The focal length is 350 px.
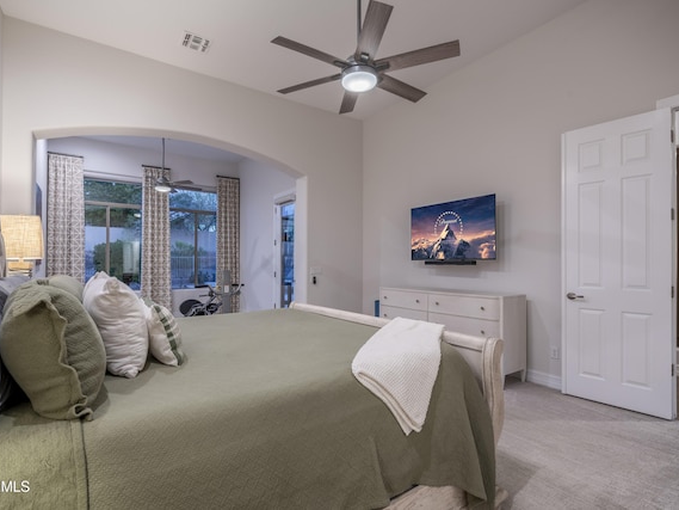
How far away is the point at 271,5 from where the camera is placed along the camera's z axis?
3.05 metres

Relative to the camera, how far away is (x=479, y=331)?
3.46 metres

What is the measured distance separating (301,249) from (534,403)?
3204mm

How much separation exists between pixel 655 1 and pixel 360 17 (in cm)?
228

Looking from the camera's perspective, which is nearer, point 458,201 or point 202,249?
point 458,201

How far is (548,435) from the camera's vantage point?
7.97 feet

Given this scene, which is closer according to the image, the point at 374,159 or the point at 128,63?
the point at 128,63

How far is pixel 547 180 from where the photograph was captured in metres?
3.48

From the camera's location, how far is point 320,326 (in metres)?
2.36

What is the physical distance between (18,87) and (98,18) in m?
0.94

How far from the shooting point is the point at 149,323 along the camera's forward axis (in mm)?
1516

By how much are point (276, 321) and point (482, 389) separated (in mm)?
1430

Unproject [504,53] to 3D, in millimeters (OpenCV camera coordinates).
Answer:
(1718, -2116, 3778)

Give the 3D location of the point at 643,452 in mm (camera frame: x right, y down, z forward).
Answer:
(1850, 1201, 2232)

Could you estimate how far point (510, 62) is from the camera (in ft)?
12.3

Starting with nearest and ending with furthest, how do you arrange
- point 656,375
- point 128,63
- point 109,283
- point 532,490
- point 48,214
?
point 109,283, point 532,490, point 656,375, point 128,63, point 48,214

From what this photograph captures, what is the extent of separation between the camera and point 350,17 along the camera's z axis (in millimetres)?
3215

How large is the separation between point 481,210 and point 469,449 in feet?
9.12

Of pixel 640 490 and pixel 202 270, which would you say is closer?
pixel 640 490

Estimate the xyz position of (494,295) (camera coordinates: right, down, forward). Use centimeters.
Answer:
(148, 39, 344)

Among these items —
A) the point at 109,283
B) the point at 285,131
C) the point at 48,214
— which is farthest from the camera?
the point at 48,214

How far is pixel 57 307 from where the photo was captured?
1.00 meters

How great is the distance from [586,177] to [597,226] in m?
0.43
